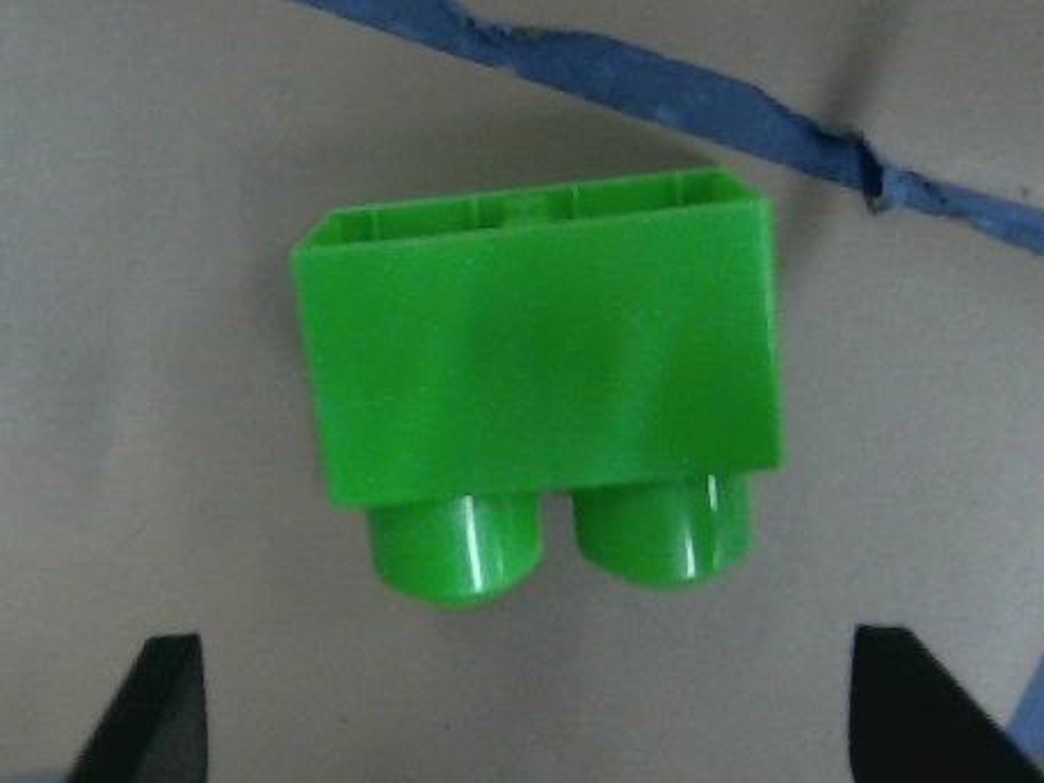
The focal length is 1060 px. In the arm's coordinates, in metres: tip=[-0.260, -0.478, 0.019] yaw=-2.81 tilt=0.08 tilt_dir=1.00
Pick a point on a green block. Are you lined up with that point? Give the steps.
Green block: at (517, 343)
Going straight down, the gripper lands at: (522, 599)
Gap right in the picture ≈ -0.001 m
Gap up in the picture ≈ 0.053 m
Picture right, in the arm's axes = (cos(yaw), sin(yaw)) = (cos(-2.81), sin(-2.81)) = (-0.946, -0.326)
Picture up, in the arm's axes = (-sin(yaw), cos(yaw)) = (0.326, -0.946)
Move = gap right * picture right + gap up * picture up = -0.001 * (-0.946, -0.326) + 0.053 * (0.326, -0.946) = (0.018, -0.050) m
Goal = tip + move = (-0.260, -0.478) + (0.018, -0.050) = (-0.242, -0.528) m
Length of the move = sqrt(0.018^2 + (-0.050)^2) = 0.053 m
Lined up (within 0.02 m)? 0.053 >= 0.02, so no
